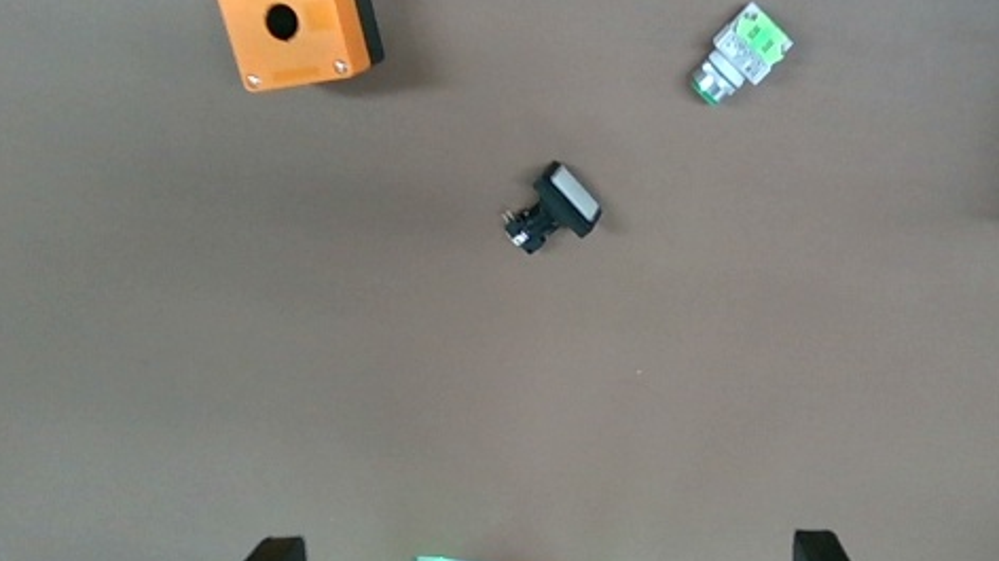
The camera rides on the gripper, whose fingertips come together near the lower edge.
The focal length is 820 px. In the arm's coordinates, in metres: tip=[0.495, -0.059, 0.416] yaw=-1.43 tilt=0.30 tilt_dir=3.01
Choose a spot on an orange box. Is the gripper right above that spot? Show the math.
Orange box: pixel (297, 11)
Going straight down, the gripper lands at: (641, 103)
Offset right in the image ≈ -0.204 m
Offset up in the image ≈ 0.070 m
Image right, in the arm's axes = (cos(yaw), sin(yaw)) = (cos(-1.43), sin(-1.43)) = (0.140, -0.990)
Image up, in the arm's axes = (-sin(yaw), cos(yaw)) = (0.990, 0.140)
Move = offset right · image right + offset up · image up = -0.204 · (0.140, -0.990) + 0.070 · (0.990, 0.140) = (0.041, 0.212) m
New position = tip + move = (0.495, -0.059) + (0.041, 0.212) = (0.536, 0.153) m
Length of the move = √(0.041² + 0.212²) = 0.216 m
Lined up (within 0.02 m)? 0.216 ≥ 0.02, so no
